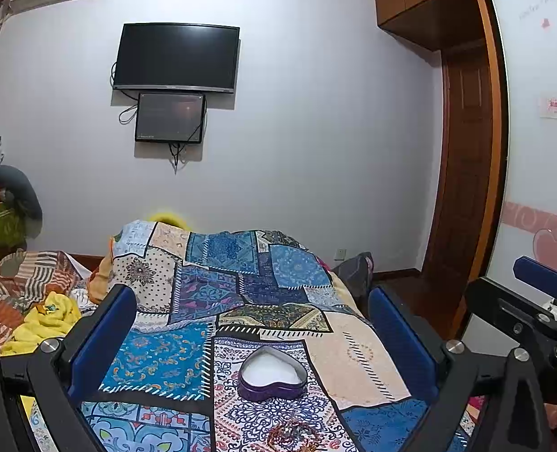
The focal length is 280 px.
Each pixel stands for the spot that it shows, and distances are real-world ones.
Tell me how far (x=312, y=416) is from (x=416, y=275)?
2307mm

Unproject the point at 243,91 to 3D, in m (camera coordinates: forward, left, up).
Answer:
(1.532, 0.202, 0.812)

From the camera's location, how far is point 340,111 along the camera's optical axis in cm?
173.5

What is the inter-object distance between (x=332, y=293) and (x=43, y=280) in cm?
111.2

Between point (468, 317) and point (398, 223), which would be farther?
point (398, 223)

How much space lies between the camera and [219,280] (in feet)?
2.723

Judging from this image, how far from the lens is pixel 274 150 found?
1.683 m

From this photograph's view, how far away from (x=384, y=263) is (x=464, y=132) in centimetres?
125.9

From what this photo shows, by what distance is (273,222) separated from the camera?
71.49 inches

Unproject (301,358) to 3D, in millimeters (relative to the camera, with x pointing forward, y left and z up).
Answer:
(451, -45, -235)

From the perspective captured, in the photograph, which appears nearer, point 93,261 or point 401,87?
point 93,261

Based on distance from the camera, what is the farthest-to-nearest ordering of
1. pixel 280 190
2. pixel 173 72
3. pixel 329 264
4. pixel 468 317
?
pixel 329 264 > pixel 280 190 > pixel 173 72 > pixel 468 317

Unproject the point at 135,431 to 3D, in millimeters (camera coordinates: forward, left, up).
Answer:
(232, 162, -255)

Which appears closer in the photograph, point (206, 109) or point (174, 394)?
point (174, 394)

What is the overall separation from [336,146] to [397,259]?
113.2 centimetres

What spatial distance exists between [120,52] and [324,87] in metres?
1.319

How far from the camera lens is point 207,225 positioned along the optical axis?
1696mm

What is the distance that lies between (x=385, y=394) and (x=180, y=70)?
1.669m

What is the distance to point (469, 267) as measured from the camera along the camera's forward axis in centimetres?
165.7

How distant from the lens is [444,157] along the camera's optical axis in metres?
1.943

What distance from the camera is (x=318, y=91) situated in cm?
165.6

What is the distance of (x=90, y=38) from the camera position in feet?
3.757

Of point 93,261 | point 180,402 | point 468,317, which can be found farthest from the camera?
point 468,317
